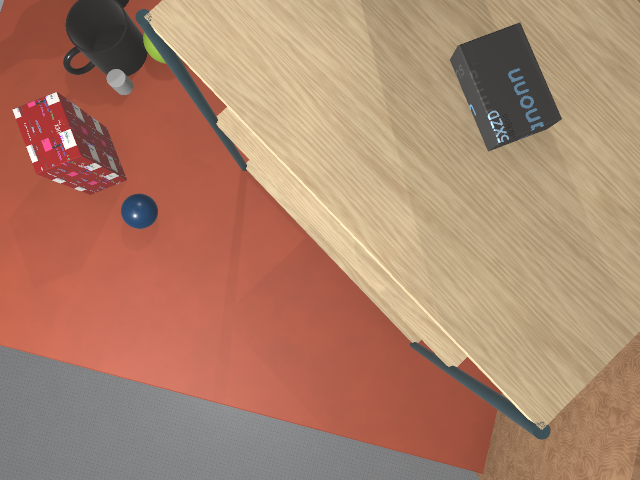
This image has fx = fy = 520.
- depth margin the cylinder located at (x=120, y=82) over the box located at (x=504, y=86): 0.479 metres
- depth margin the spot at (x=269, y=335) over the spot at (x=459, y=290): 0.467 metres
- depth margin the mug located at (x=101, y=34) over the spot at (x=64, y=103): 0.158 metres
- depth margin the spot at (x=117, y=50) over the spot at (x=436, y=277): 0.425 metres
